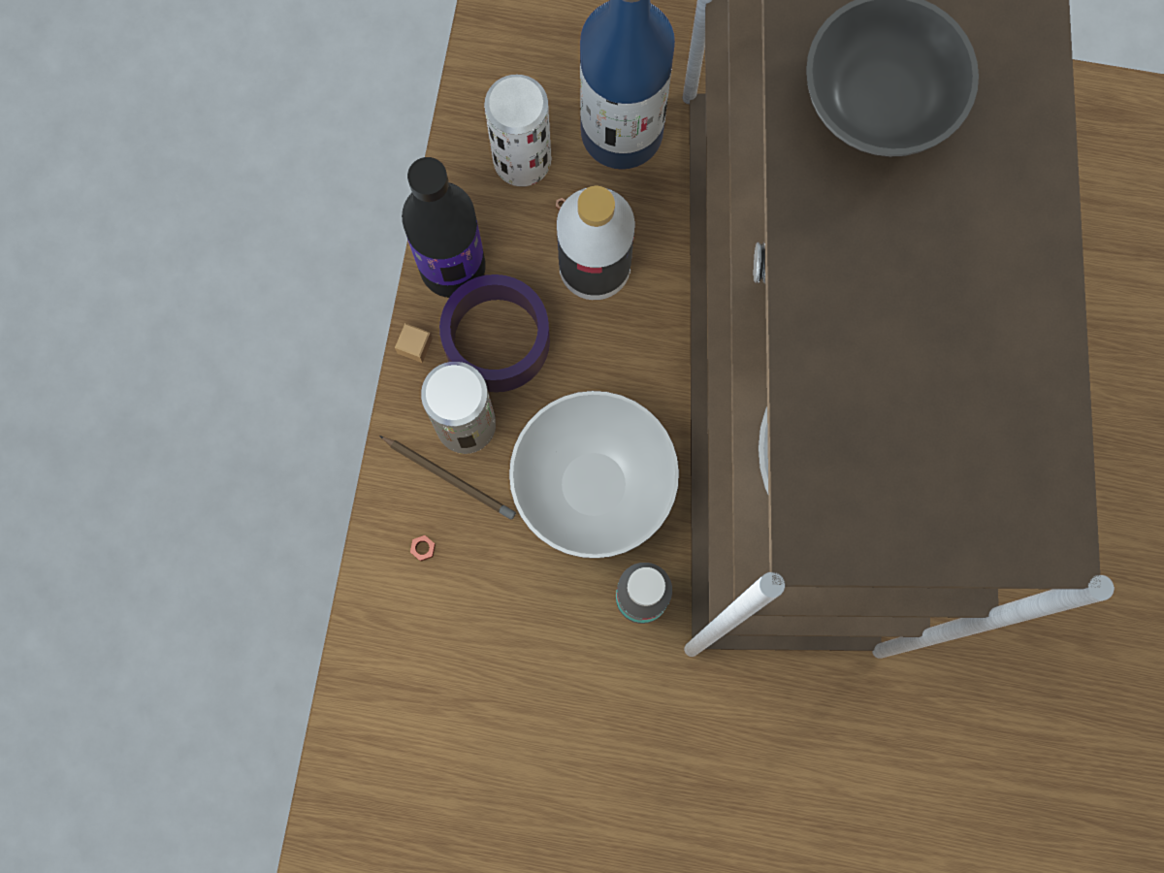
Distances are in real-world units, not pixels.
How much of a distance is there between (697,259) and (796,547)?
26.10 inches

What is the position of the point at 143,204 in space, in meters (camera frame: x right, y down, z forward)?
(-0.677, -0.358, 2.399)

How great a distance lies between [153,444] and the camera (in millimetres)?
2327

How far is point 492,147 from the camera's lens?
136.4cm

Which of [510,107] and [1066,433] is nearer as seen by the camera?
[1066,433]

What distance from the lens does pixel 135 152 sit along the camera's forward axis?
241.5 centimetres

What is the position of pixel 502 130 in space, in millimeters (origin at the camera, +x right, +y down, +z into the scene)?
(-66, -254, 1292)

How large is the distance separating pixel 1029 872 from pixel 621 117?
0.72 metres

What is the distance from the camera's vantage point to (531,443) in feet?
4.40

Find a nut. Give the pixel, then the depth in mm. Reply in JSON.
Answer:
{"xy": [417, 542], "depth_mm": 1349}

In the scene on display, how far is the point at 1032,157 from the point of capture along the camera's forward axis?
808 millimetres

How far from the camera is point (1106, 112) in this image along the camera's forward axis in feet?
4.70

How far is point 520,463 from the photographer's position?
1.33 metres

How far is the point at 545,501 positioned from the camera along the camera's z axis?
1354 mm

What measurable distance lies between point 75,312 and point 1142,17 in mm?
1723

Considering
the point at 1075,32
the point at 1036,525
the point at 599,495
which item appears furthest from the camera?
the point at 1075,32

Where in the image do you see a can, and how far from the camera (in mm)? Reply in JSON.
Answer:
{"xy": [459, 406], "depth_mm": 1245}

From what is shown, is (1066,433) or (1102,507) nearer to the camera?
(1066,433)

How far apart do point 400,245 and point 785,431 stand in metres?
1.67
